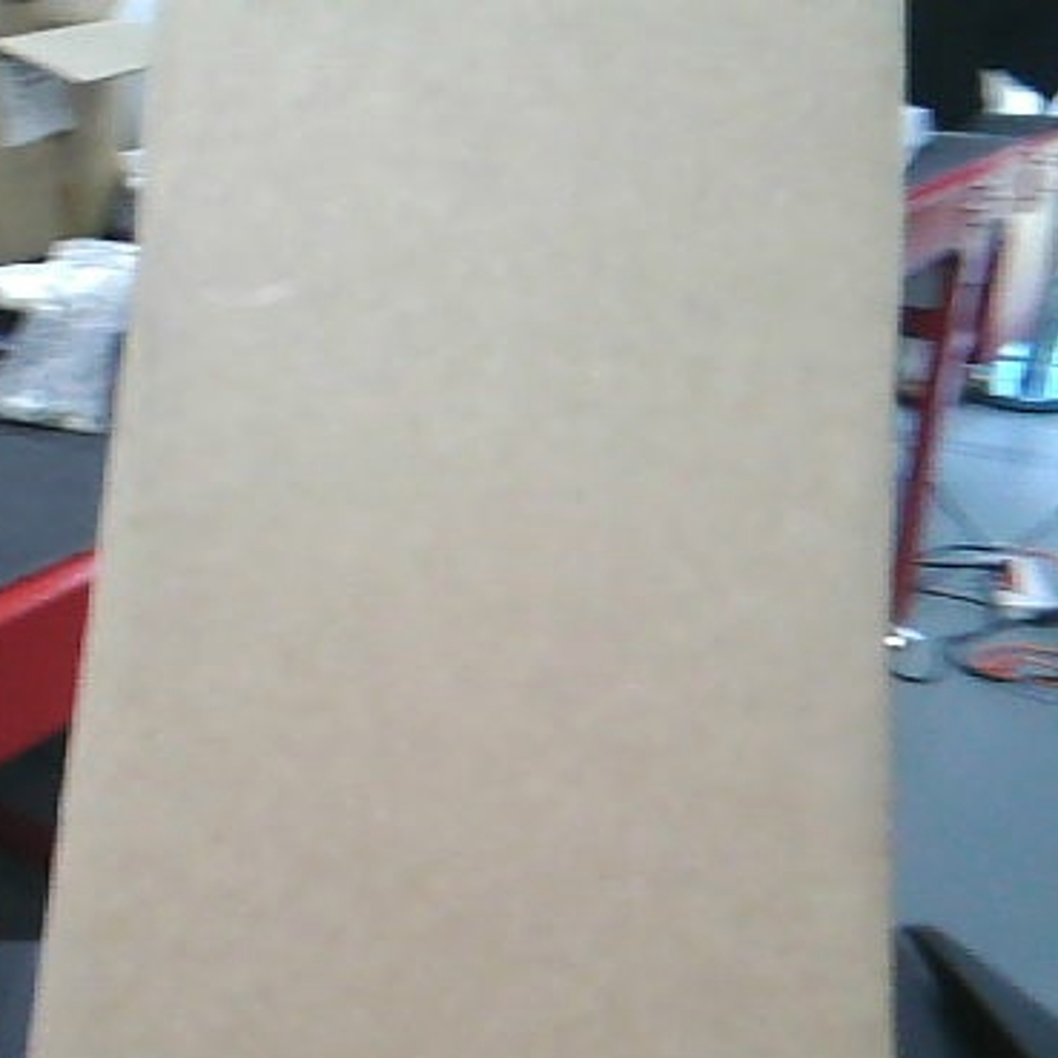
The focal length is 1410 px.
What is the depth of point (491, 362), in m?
0.086
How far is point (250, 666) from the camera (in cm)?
8.4
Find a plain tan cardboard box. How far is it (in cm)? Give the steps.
Position in the image: (463, 1019)
Opposite edges: (84, 685), (884, 692)
Apparent span = √((884 − 84)² + (692 − 685)²) = 800 px
True span ≈ 4.7 cm
Distance = focal length × true span ÷ apparent span = 1410 × 4.7 ÷ 800 = 8.3 cm
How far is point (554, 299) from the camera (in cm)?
8.7
